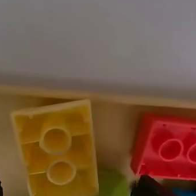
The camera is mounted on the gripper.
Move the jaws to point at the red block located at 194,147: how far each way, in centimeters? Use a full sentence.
For a straight-on approach to the red block located at 194,147, shift the end effector 6.6 cm to the right and 0.2 cm up.
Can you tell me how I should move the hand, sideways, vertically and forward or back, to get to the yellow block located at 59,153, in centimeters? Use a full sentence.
Relative to the gripper's fingertips, the yellow block located at 59,153 is positioned 0.4 cm to the left, 1.2 cm up and 0.8 cm forward.
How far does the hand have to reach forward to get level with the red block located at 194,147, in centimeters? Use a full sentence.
Along where the gripper points, the separation between its tips and the red block located at 194,147 is 2.5 cm.
